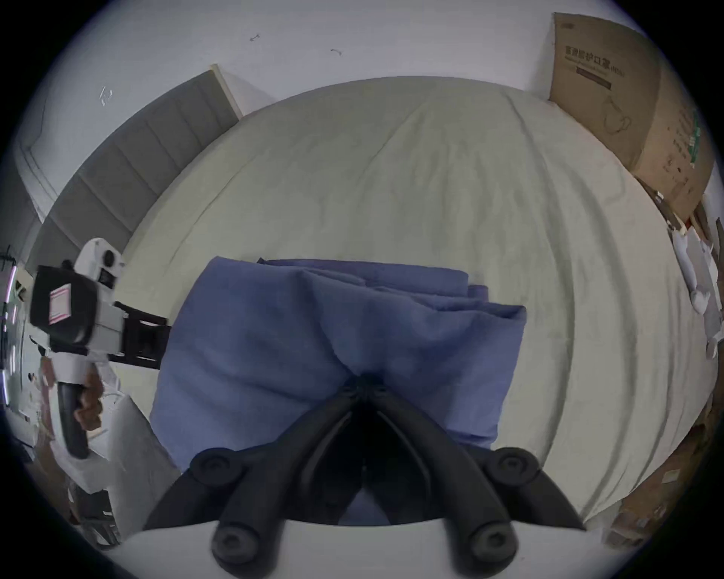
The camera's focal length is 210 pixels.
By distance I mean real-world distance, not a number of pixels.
The straight-line distance between the spot at (355,294) and the spot at (416,252) is 6 centimeters.
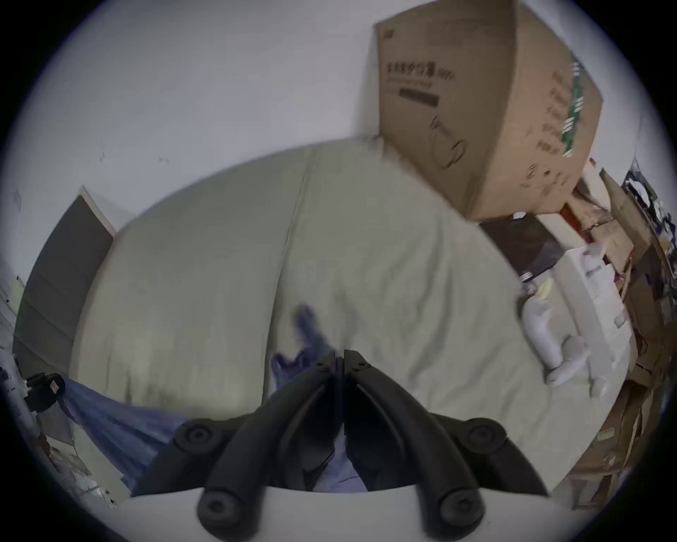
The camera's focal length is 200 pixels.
The straight-line distance between the spot at (441,401) and the spot at (333,279) is 24 centimeters.
